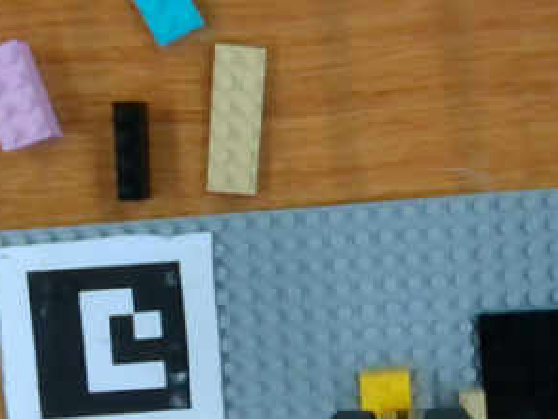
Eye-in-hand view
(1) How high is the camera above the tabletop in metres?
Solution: 0.285
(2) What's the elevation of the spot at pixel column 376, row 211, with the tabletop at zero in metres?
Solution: 0.000
